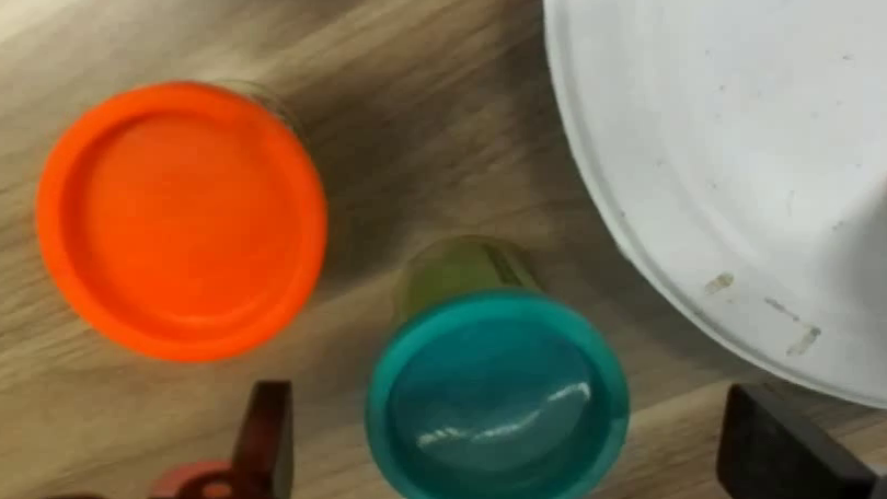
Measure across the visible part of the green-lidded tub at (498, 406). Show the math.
Physical span ≈ 5.0 cm
Edge pixels: (384, 349), (625, 437)
Span in the image = √((625 − 384)² + (437 − 349)²) = 257 px
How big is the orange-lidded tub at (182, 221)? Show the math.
Physical span ≈ 5.1 cm
Edge pixels: (35, 222), (326, 222)
Span in the image = 326 − 35 = 291 px
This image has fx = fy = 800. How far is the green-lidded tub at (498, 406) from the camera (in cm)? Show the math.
Depth = focal length × physical span ÷ span in the image = 800 × 5.0 ÷ 257 = 15.6 cm
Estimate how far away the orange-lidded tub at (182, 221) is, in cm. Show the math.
Depth = focal length × physical span ÷ span in the image = 800 × 5.1 ÷ 291 = 14.0 cm
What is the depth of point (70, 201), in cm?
14.1
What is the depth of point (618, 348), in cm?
20.8
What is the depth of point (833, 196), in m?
0.189
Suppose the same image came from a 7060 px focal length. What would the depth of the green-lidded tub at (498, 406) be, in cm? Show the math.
Depth = focal length × physical span ÷ span in the image = 7060 × 5.0 ÷ 257 = 137.4 cm
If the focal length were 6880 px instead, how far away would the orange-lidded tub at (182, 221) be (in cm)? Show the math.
Depth = focal length × physical span ÷ span in the image = 6880 × 5.1 ÷ 291 = 120.6 cm
